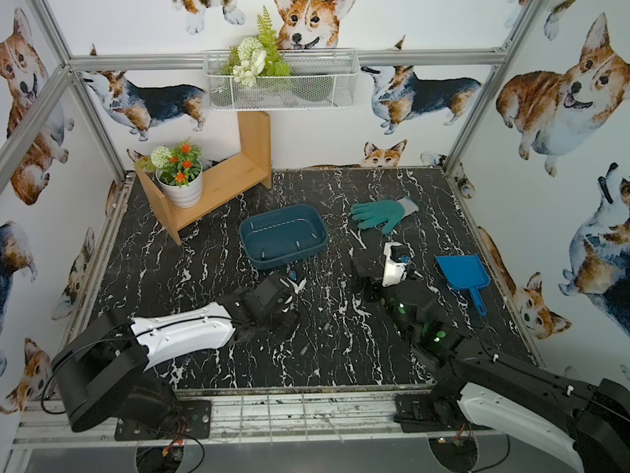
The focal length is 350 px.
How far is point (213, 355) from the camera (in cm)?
84.5
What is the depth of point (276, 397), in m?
0.788
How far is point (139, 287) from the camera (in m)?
0.959
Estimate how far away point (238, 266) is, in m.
1.000
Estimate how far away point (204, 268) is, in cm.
99.6
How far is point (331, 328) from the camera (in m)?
0.883
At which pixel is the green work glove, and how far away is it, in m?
(390, 213), 1.104 m
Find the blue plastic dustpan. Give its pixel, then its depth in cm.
(467, 271), 97.4 cm
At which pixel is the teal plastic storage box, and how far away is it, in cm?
(270, 237), 107.6 cm
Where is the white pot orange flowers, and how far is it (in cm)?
(179, 173), 94.3 cm
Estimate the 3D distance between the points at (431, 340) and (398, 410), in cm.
24.2
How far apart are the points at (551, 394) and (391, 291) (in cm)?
29.2
